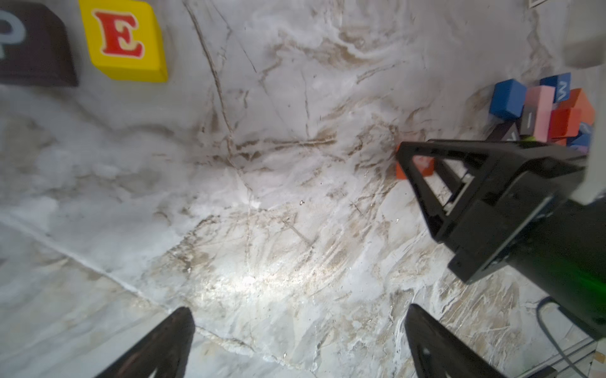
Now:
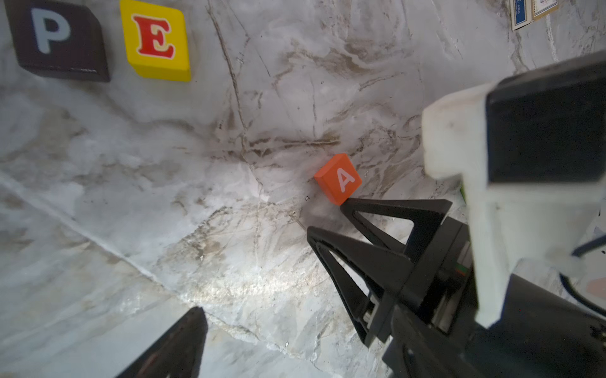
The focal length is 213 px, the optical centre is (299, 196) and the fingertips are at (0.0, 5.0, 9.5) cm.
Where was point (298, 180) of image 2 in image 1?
[291, 184]
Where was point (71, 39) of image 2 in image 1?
[27, 41]
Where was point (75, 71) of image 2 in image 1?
[34, 76]
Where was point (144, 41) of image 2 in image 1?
[108, 39]
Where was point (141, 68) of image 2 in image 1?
[108, 69]
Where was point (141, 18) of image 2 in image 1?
[104, 14]
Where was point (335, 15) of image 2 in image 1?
[328, 1]
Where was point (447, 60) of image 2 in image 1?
[455, 44]
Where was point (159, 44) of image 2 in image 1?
[126, 42]
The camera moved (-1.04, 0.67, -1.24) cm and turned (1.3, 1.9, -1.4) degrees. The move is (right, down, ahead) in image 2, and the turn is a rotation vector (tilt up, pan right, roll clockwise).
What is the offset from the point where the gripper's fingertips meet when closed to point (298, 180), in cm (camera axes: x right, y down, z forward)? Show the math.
In image 1: (291, 184)
Lens distortion: small
With the camera's turn undone = (291, 184) rotated by (-1.3, -1.9, 1.4) degrees = (284, 189)
Shift in x = 284 − 298 = -14 px
Pixels from centre = 284 − 299 = -15 px
Depth = (focal length × move right − pixels from centre × move ahead) / shift = (213 × (-1.04) − (-15) × (-1.24)) / (-14) = (-221.52 − 18.6) / (-14) = -240.12 / (-14) = 17.2 cm
Right of the camera = (x − centre x) × depth / focal length = (298 − 299) × 17.2 / 213 = -0.1 cm
Down from the camera = (y − centre y) × depth / focal length = (180 − 196) × 17.2 / 213 = -1.3 cm
From the fingertips = (right, down, depth) − fingertips = (-0.1, -1.3, 17.2) − (0.0, 5.0, 9.5) = (-0.1, -6.3, 7.7) cm
Between the fingers? no
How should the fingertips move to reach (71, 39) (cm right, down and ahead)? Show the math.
In image 1: (27, 41)
Lens distortion: small
With the camera's turn undone = (27, 41) rotated by (-1.3, -1.9, 1.4) degrees = (16, 35)
Shift in x = 16 − 71 = -55 px
Pixels from centre = 16 − 299 = -283 px
Depth = (focal length × move right − pixels from centre × move ahead) / shift = (213 × (-1.04) − (-283) × (-1.24)) / (-55) = (-221.52 − 350.92) / (-55) = -572.44 / (-55) = 10.4 cm
Right of the camera ≈ -11.1 cm
Down from the camera ≈ -7.2 cm
From the fingertips = (right, down, depth) − fingertips = (-11.1, -7.2, 10.4) − (0.0, 5.0, 9.5) = (-11.1, -12.2, 0.9) cm
Between the fingers? no
